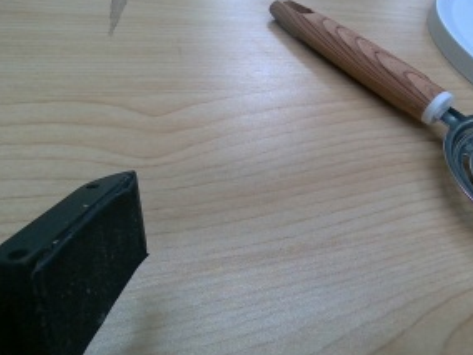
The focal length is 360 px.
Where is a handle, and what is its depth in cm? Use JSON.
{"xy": [382, 72], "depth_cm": 18.0}
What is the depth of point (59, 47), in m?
0.178
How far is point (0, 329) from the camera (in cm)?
5.5
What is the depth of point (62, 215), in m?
0.067
